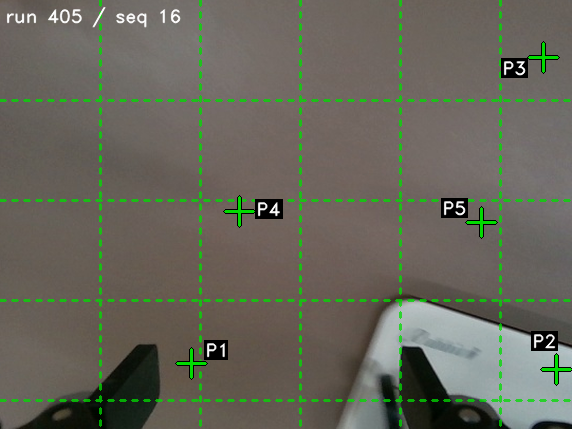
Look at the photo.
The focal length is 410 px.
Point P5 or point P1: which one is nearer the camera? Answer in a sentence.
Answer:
When point P5 and point P1 are compared by distance to the camera, the closer is point P5.
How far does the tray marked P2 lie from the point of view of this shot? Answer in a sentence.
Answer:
The range from the camera to the tray marked P2 is 17.2 in.
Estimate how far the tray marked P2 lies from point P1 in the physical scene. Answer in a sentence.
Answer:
The distance of point P1 from the tray marked P2 is about 16.2 in.
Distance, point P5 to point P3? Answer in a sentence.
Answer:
Measured point to point, point P5 and point P3 are 6.7 in apart.
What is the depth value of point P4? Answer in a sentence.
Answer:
The depth of point P4 is 17.6 in.
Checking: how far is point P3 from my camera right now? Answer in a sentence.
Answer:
Relative to the camera, point P3 sits at a depth of 15.0 in.
